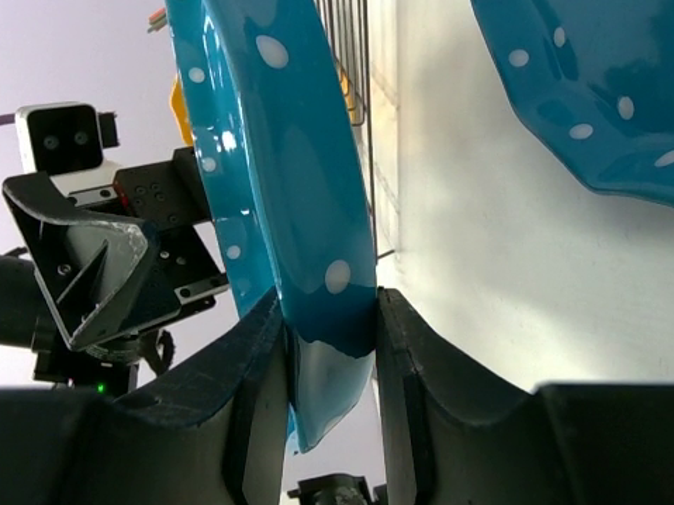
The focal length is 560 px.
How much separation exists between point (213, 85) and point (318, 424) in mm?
160

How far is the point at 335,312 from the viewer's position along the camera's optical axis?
124 millimetres

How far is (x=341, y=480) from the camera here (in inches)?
23.54

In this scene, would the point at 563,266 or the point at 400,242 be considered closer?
the point at 563,266

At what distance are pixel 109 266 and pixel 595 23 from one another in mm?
221

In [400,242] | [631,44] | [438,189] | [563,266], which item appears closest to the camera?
[631,44]

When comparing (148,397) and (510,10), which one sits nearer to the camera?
(148,397)

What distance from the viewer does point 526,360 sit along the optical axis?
12.25 inches

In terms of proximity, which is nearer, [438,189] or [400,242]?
[438,189]

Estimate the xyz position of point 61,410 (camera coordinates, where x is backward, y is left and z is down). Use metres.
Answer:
(-0.034, 0.017, 0.010)

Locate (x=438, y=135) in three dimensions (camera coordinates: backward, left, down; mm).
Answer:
(-372, -69, -79)

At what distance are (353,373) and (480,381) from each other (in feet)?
0.19

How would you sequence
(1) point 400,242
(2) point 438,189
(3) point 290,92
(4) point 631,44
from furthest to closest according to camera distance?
(1) point 400,242
(2) point 438,189
(4) point 631,44
(3) point 290,92

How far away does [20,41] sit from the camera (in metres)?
0.77

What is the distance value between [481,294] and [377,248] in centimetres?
28.1

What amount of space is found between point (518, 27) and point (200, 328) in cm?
71.9

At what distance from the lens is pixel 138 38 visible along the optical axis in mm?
791

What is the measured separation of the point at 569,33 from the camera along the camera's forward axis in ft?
0.64

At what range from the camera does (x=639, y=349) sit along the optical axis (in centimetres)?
20.8

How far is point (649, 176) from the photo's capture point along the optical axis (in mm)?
156

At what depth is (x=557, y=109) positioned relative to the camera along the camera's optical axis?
197mm

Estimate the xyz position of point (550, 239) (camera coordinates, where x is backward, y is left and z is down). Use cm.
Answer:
(-25.4, -9.8, -0.6)

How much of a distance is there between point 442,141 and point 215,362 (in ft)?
1.00
